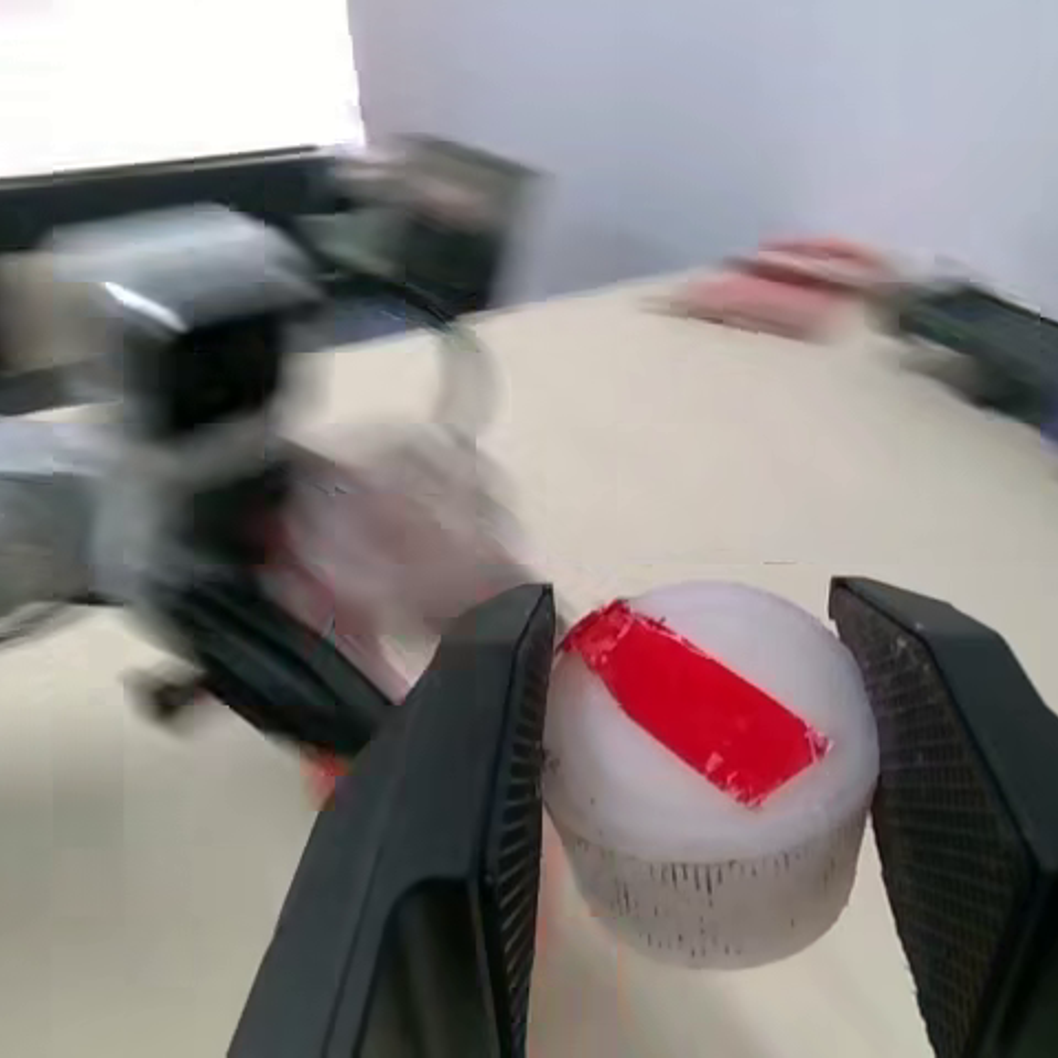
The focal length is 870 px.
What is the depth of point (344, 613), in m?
0.178
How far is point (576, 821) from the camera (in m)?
0.083
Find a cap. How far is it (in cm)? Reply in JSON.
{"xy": [706, 772], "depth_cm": 7.9}
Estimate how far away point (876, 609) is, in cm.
8.9
